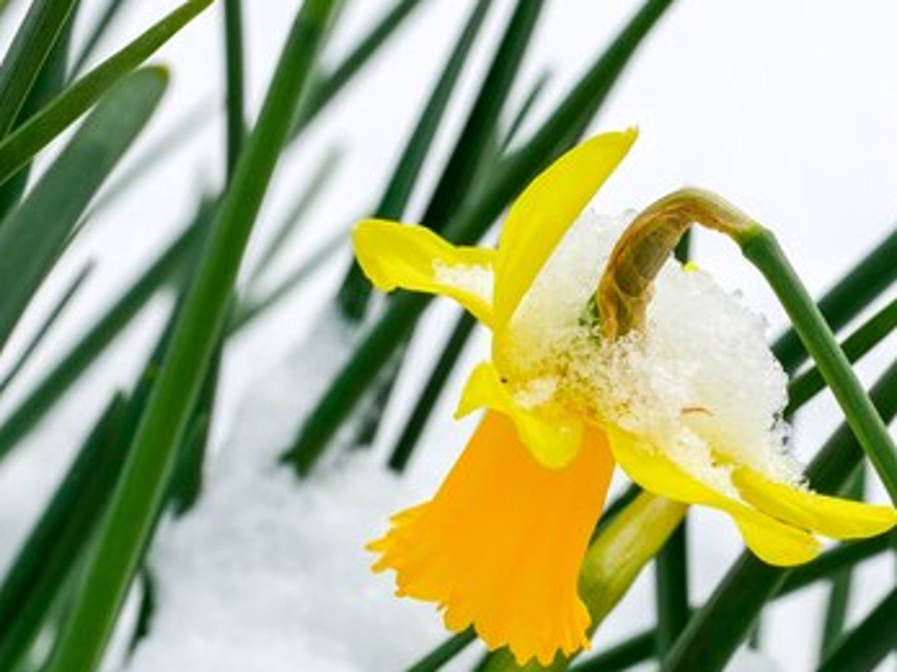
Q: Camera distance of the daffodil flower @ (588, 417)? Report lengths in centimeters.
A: 31.8 cm
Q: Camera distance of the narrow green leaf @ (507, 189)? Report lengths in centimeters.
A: 48.8 cm
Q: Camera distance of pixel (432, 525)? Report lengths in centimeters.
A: 32.2 cm
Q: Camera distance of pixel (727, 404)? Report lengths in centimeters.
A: 32.6 cm
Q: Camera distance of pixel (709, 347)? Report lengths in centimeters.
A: 33.2 cm
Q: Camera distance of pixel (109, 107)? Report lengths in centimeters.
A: 32.4 cm
